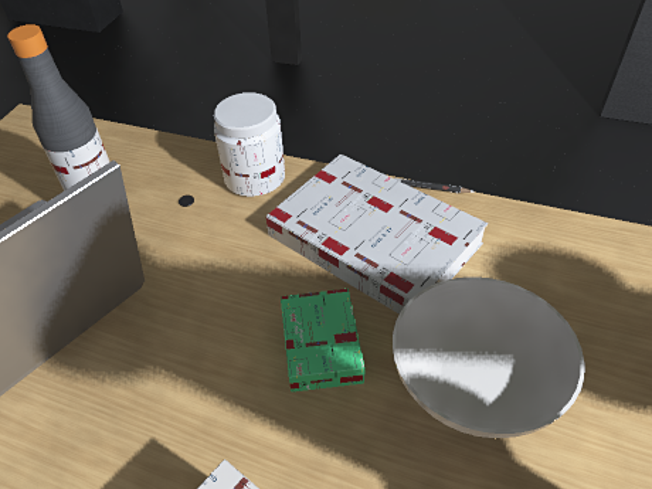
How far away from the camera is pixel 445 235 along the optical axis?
614mm

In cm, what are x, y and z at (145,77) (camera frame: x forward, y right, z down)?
(214.5, -67.2, -62.1)

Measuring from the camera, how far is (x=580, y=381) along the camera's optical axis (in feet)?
1.56

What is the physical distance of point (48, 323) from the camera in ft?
1.70

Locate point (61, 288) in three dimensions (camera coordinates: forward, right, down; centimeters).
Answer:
(50.0, -23.4, 3.9)

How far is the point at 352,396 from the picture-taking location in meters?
0.53

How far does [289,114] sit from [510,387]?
1.56 metres

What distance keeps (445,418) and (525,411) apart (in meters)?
0.09

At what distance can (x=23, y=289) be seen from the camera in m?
0.46

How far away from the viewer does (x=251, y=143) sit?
647 millimetres

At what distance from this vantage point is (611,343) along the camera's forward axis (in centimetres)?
55.8

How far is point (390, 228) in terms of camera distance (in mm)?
623

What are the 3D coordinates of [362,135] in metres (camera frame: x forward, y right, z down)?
(1.858, 0.111, -0.341)

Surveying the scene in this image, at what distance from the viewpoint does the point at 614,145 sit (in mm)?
1781

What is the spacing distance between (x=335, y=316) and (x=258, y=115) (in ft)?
0.81
